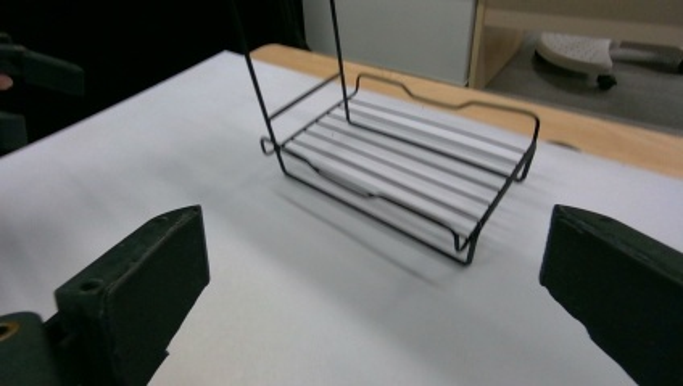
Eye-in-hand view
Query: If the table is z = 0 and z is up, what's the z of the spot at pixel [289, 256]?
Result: about 0.0 in
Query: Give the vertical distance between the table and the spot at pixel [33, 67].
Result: about 5.5 in
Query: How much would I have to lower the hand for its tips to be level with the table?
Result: about 5.6 in
